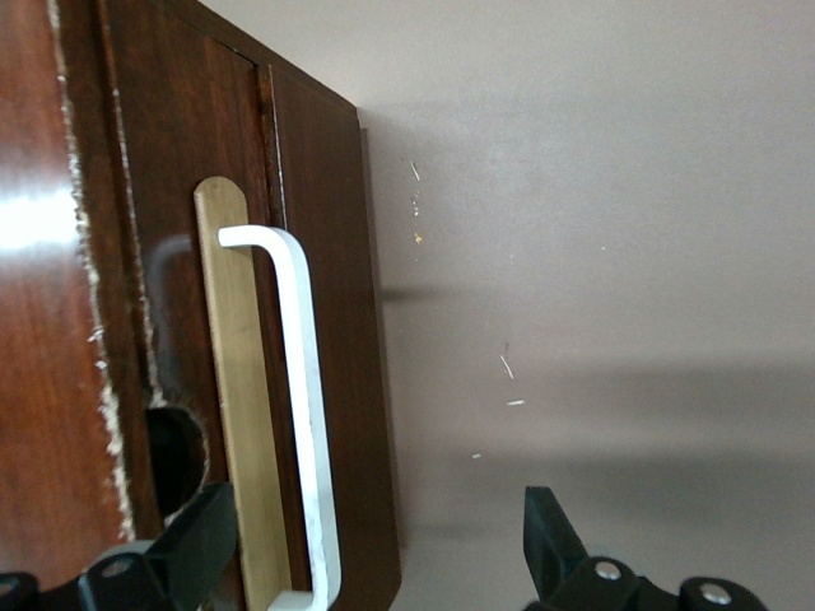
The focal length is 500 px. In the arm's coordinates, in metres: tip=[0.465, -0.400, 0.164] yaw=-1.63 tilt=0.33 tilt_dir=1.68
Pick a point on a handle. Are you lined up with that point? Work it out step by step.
Handle: at (284, 248)
Going straight down, the gripper lands at: (478, 368)
Error right in the image ≈ -0.045 m
Error up in the image ≈ 0.081 m
Image right, in the arm's axes = (cos(yaw), sin(yaw)) = (cos(-1.63), sin(-1.63)) = (-0.059, -0.998)
Image up, in the arm's axes = (-sin(yaw), cos(yaw)) = (0.998, -0.059)
Move = error right × image right + error up × image up = -0.045 × (-0.059, -0.998) + 0.081 × (0.998, -0.059) = (0.083, 0.040) m
New position = tip + move = (0.465, -0.400) + (0.083, 0.040) = (0.548, -0.360) m
Distance to move = √(0.083² + 0.040²) = 0.092 m
Lined up (within 0.02 m)? 0.092 ≥ 0.02, so no
